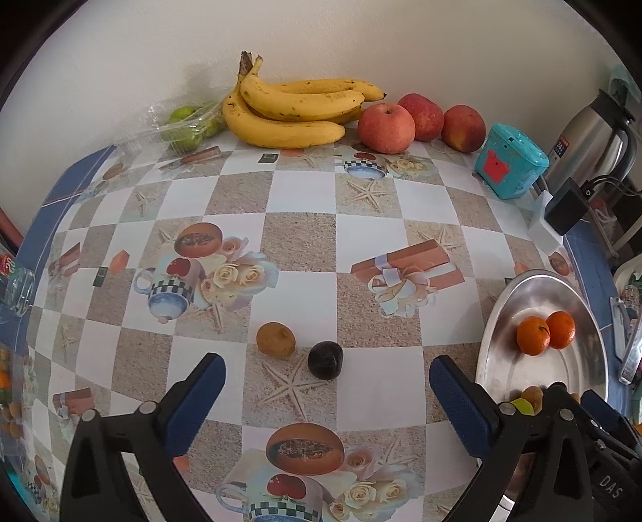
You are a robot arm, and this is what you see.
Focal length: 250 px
[request] The steel bowl located at (506, 313) won't move. To reach it, does the teal box located at (510, 161) go up or down in the image?
[reply] down
[request] Would a 42mm gap between the fingers be wide enough for the dark plum?
[reply] yes
[request] To reach the teal box located at (510, 161), does the dark plum need to go left or right, judging by the image?
[reply] right
[request] From the camera's view, does the small brown fruit located at (276, 339) sit to the right or to the left of the steel bowl located at (506, 313)?
[reply] left
[request] With the teal box located at (510, 161) as the reference, is the small brown fruit located at (276, 339) down or up on screen?
[reply] down
